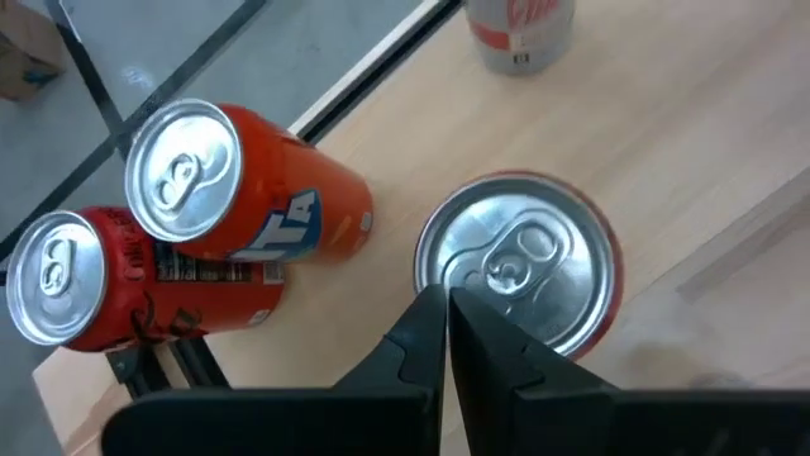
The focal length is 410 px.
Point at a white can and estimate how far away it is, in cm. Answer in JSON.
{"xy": [522, 27], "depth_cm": 19.3}
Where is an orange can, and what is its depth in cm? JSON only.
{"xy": [237, 191], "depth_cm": 14.6}
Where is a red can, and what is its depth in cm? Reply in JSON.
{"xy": [108, 293], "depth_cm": 15.8}
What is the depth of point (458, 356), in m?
0.088
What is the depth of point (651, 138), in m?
0.218
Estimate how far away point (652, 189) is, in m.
0.216
